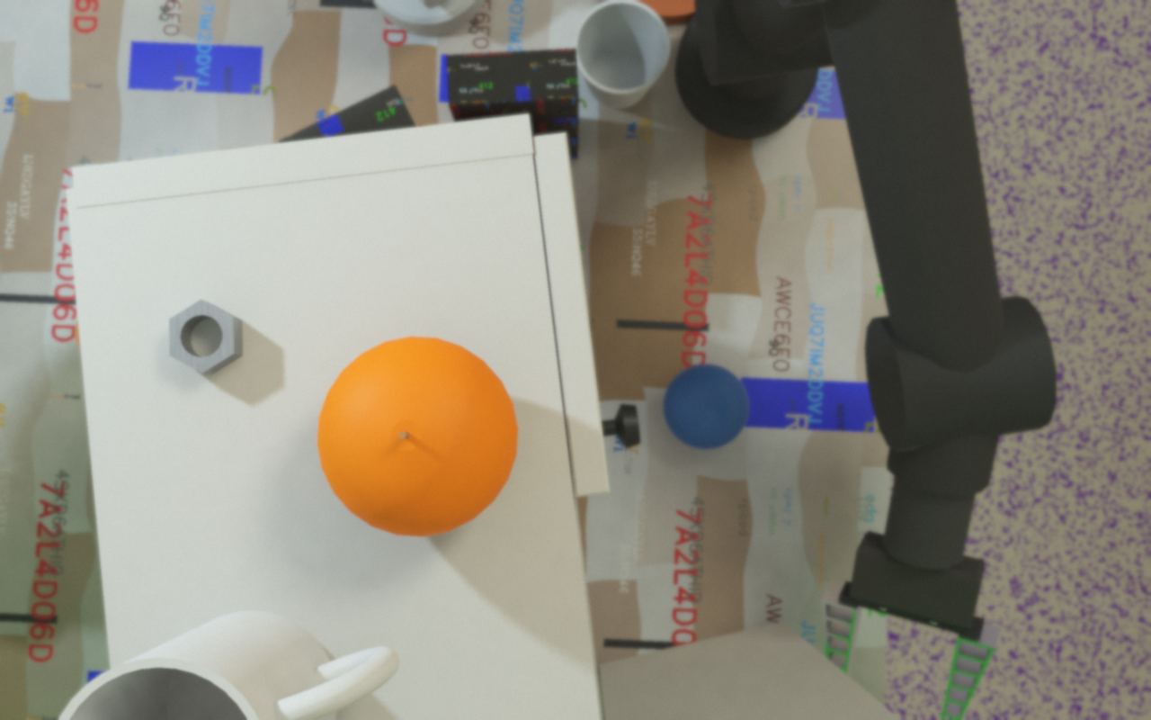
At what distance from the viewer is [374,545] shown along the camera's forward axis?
502mm

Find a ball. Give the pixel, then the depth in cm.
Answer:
[706,406], 92.9 cm

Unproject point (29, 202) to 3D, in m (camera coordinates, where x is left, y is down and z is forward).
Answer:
(0.444, -0.128, 1.006)

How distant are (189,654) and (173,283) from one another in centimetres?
17.3

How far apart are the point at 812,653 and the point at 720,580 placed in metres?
0.160

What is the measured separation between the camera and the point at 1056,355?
1.919 m

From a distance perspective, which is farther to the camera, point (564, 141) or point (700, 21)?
point (700, 21)

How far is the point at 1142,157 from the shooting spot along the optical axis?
194.1cm

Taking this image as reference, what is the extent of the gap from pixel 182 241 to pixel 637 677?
51.6 cm

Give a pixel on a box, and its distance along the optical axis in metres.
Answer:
(518,89), 0.833 metres

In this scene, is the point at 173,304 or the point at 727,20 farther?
the point at 727,20

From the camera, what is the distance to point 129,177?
511mm

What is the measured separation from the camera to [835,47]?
25.23 inches

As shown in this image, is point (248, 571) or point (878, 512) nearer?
point (248, 571)

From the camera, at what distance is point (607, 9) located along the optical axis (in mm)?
943

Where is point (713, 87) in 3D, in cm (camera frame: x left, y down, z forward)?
(-10.9, -21.5, 97.8)

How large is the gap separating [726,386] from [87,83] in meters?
0.575

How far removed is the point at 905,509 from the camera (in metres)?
0.803

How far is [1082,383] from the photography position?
6.288 feet
